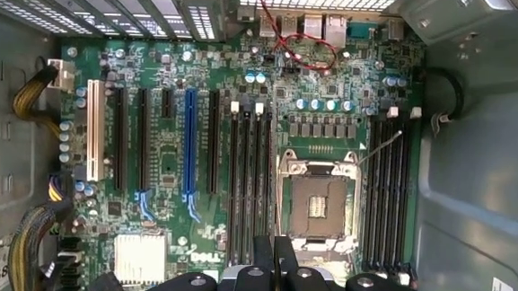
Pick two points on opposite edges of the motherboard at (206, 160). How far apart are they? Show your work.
True span ≈ 27.8 cm
Opposite edges: (62, 168), (371, 151)
Span in the image = √((371 - 62)² + (168 - 151)²) = 309 px
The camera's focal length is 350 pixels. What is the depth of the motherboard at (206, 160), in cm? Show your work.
Depth = focal length × true span / span in the image = 350 × 27.8 / 309 = 31.5 cm
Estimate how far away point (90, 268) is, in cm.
32.2
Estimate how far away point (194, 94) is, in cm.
30.3
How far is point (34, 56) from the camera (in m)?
0.283
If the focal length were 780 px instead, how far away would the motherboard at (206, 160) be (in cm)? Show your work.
Depth = focal length × true span / span in the image = 780 × 27.8 / 309 = 70.2 cm
